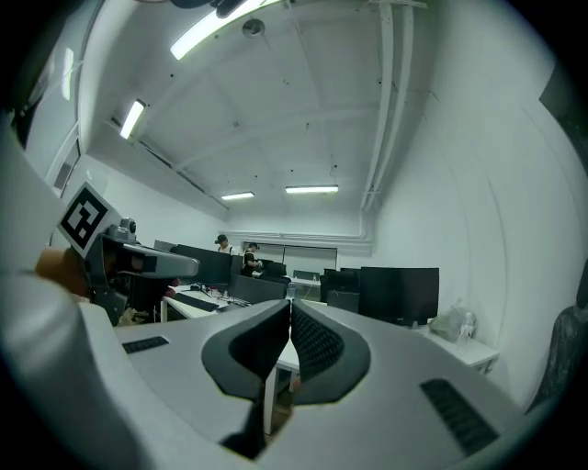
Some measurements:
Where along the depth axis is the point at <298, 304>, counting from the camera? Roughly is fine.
It's 0.1 metres away.
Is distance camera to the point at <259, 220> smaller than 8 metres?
Yes
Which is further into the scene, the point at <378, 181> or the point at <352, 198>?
That's the point at <352, 198>.
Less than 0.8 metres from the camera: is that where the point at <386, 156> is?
No
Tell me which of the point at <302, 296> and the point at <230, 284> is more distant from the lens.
It would be the point at <302, 296>.
